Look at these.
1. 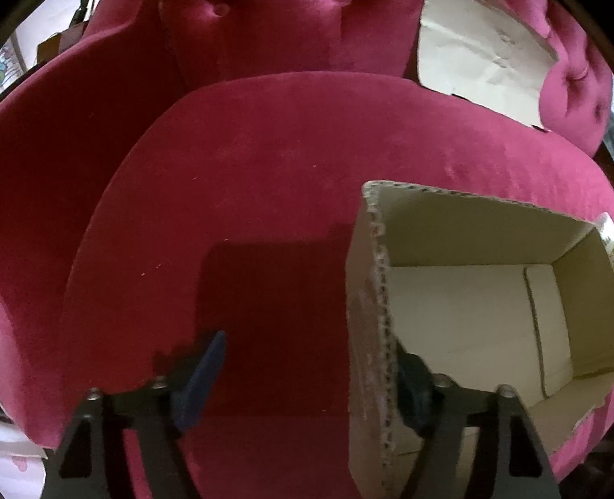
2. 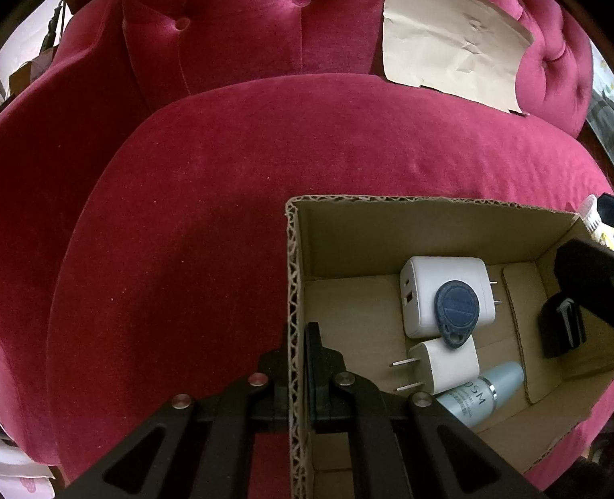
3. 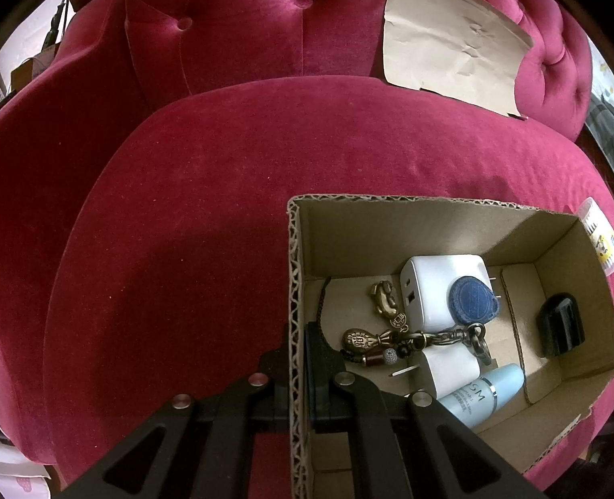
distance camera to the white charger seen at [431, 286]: 11.3 centimeters
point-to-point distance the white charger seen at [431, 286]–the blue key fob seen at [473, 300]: 2.5 centimeters
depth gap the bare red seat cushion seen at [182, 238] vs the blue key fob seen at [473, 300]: 6.1 centimeters
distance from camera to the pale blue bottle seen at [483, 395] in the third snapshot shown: 8.2 centimeters
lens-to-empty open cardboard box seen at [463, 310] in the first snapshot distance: 13.1 centimeters
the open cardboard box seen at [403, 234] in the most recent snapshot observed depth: 11.0 centimeters
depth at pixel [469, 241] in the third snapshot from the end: 12.0 centimeters
